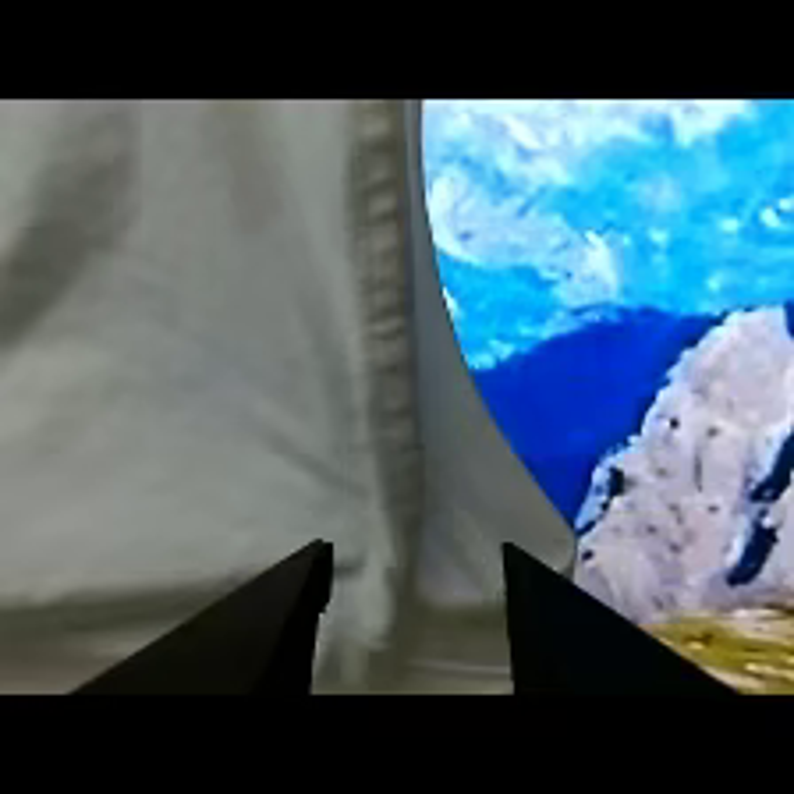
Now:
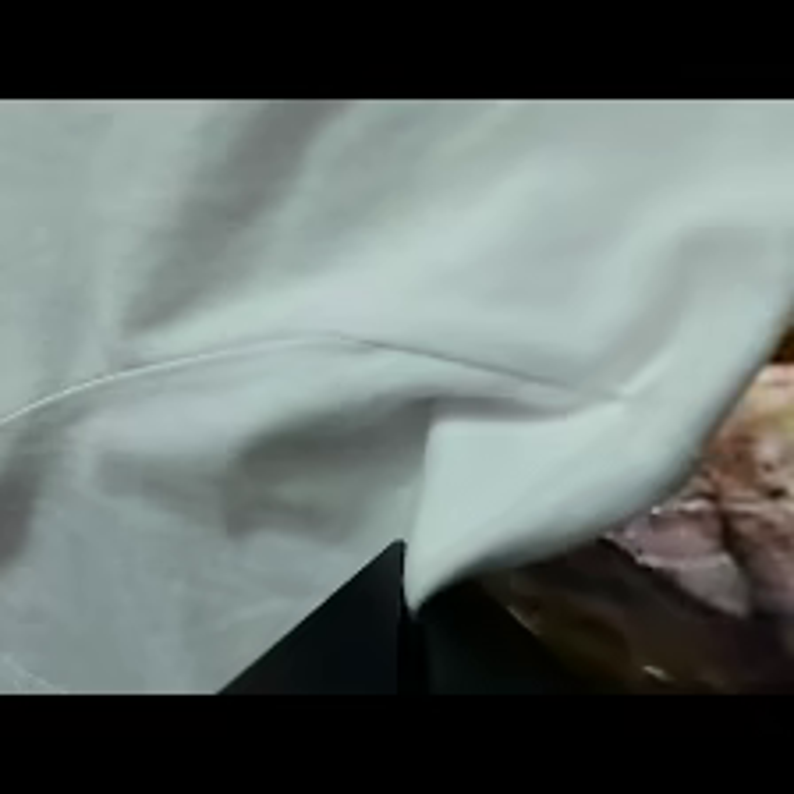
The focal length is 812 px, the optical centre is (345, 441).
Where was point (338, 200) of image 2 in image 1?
out of view
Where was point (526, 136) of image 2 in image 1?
out of view
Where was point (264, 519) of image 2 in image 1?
out of view
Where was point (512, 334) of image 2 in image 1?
out of view
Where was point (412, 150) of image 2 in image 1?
out of view
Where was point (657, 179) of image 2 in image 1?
out of view
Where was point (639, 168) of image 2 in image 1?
out of view
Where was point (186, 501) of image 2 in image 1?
out of view
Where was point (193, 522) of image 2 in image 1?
out of view
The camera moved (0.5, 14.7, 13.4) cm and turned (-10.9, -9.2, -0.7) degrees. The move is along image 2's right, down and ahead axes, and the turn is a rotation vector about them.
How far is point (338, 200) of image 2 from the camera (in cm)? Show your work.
In image 1: out of view, so can't triangulate
Depth ≈ 15.1 cm
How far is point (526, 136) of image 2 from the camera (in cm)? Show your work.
In image 1: out of view, so can't triangulate
Depth ≈ 13.3 cm
